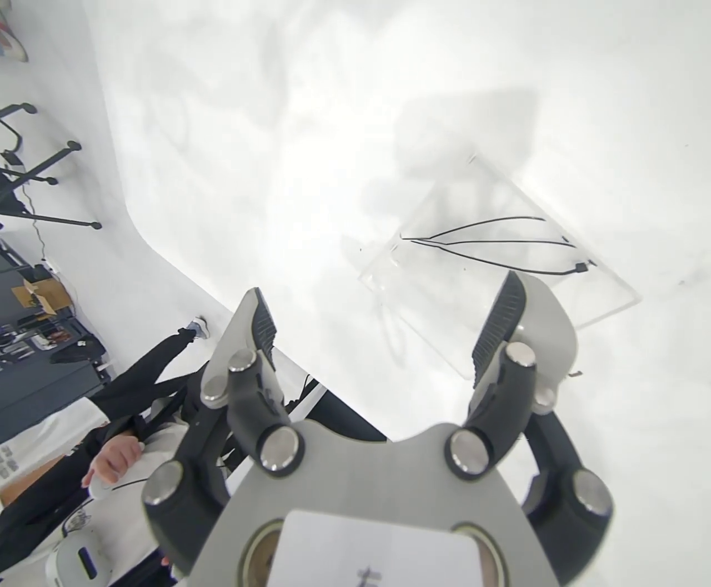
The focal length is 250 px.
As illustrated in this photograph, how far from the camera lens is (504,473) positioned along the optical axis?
0.23 metres

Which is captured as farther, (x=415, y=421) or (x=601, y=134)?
(x=415, y=421)

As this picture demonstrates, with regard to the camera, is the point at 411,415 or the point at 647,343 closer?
the point at 647,343

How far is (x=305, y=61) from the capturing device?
0.506ft

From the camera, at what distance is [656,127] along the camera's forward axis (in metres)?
0.11

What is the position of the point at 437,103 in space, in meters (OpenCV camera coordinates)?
(0.033, -0.094, 0.136)

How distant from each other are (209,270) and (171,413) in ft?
3.07

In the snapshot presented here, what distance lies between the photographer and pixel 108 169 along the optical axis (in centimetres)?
161.8

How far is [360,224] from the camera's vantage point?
18.8 centimetres

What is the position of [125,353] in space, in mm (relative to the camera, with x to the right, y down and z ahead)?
(-3174, 1000, 3119)

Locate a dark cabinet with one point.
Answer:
[49,384]

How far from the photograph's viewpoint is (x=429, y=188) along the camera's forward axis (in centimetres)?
15.7

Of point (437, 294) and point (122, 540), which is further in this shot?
point (122, 540)

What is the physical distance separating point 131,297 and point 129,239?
2.463 feet

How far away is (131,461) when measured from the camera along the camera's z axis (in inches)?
26.82

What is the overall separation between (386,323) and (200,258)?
0.799ft

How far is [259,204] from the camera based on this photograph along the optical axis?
22.1cm

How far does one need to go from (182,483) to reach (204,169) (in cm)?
25.2
